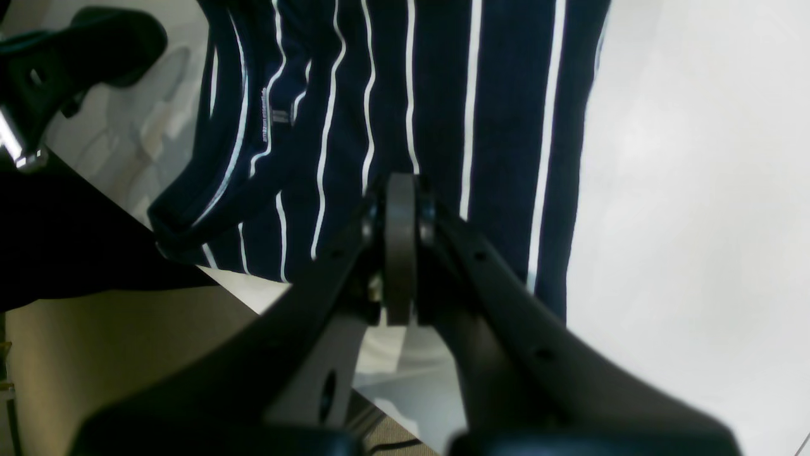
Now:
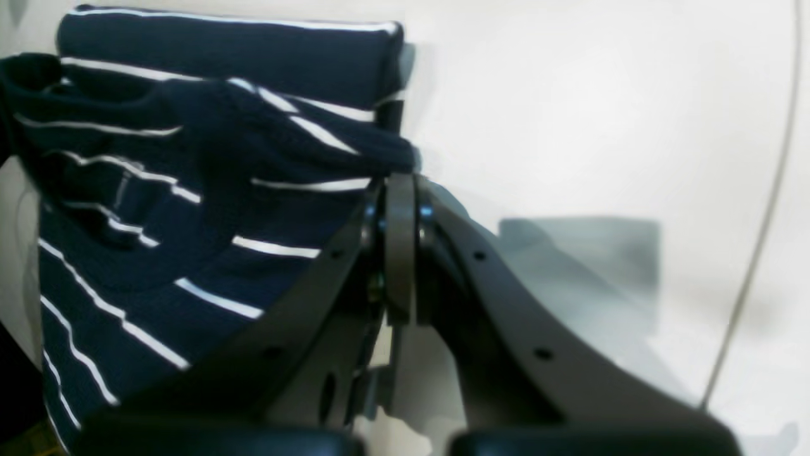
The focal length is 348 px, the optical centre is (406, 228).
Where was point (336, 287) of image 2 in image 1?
on the gripper
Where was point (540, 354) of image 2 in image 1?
on the gripper
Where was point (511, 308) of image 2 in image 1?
on the gripper
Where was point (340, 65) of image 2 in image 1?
out of view
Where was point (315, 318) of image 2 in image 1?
on the gripper
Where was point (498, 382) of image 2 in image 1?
on the gripper
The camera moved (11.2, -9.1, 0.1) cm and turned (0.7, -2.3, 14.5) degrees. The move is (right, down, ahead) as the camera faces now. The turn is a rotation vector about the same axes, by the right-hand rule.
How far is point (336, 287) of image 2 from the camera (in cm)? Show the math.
Same point in image 1: it moves with the camera, so can't triangulate
Depth ≈ 7.2 cm
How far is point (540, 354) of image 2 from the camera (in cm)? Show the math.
Same point in image 1: it moves with the camera, so can't triangulate
Depth ≈ 5.8 cm
